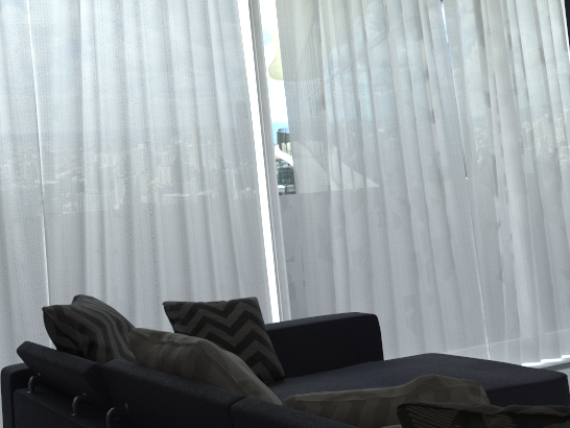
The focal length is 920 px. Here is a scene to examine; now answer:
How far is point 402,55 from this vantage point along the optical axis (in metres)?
5.10

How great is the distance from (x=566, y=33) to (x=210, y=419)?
4433 millimetres

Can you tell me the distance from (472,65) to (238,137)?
5.16 ft

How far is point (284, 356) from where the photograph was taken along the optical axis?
3.95m

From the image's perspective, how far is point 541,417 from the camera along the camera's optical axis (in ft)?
4.60

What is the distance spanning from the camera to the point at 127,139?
4.29m

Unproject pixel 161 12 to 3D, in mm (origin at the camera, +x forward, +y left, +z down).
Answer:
(4399, 602, -982)

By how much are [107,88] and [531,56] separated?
2.67 metres

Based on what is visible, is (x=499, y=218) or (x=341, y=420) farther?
(x=499, y=218)

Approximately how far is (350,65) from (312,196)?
0.73 m

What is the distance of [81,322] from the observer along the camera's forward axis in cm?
310

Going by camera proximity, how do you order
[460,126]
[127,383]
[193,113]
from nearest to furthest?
[127,383]
[193,113]
[460,126]

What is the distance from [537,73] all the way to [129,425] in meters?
3.82

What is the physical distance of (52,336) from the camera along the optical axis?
3.06 meters

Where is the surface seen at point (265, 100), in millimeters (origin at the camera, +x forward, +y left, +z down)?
(4795, 100, -590)

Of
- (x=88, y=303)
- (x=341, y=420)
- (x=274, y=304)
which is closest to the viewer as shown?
(x=341, y=420)

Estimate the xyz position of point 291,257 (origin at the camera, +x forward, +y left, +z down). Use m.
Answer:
(4.94, -0.03, 0.22)

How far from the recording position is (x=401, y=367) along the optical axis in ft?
12.5

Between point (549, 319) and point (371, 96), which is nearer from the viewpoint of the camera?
point (371, 96)

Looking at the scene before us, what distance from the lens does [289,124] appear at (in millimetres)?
4716

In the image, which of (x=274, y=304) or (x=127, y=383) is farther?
(x=274, y=304)

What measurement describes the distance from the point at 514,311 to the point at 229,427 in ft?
12.0

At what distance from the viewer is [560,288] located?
18.4 ft
